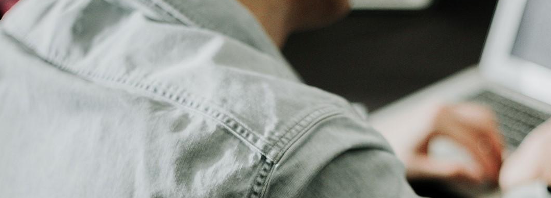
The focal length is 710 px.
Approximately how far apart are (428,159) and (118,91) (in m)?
0.44

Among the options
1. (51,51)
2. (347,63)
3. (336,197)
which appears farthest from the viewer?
(347,63)

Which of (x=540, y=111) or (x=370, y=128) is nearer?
(x=370, y=128)

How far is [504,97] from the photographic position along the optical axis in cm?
100

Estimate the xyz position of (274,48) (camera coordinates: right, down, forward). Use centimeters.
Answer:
(0, -5, 69)

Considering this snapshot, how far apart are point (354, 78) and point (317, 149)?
0.58 m

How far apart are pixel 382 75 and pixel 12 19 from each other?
0.57 meters

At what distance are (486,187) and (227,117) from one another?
1.40 ft

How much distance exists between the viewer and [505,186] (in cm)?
78

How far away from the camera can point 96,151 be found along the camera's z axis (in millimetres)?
554

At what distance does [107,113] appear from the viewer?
1.84 ft

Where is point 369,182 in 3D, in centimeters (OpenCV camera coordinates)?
(7, 6, 53)

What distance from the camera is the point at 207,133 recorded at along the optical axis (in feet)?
1.73

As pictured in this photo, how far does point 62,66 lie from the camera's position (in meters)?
0.62

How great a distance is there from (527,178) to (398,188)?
0.27 meters

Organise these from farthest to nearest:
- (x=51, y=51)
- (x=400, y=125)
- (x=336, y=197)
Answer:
(x=400, y=125) > (x=51, y=51) > (x=336, y=197)

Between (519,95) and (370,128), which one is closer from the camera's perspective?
(370,128)

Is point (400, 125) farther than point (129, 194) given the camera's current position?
Yes

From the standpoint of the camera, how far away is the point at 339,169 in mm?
525

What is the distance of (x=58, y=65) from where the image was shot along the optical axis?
0.63m

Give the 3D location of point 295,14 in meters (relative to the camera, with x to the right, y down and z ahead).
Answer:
(0.02, -0.10, 0.81)

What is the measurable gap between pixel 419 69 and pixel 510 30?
16cm

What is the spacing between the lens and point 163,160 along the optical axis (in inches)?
20.6
